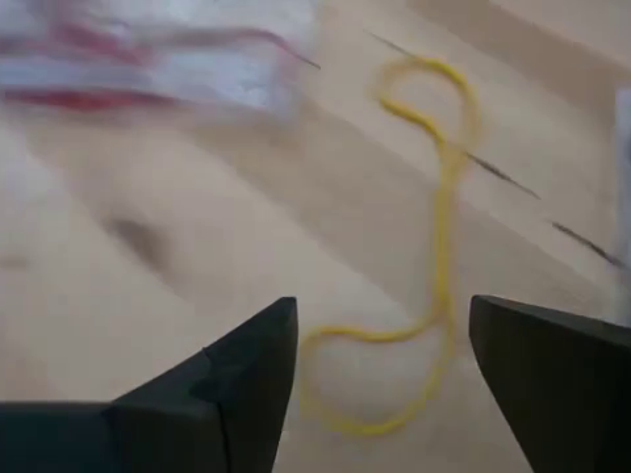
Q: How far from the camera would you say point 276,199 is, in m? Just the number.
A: 0.155
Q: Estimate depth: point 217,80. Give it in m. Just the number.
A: 0.181
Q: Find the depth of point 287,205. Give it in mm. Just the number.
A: 153
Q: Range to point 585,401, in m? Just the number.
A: 0.058
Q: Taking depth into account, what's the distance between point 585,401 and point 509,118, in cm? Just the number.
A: 12.6
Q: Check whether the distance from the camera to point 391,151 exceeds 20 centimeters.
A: No.
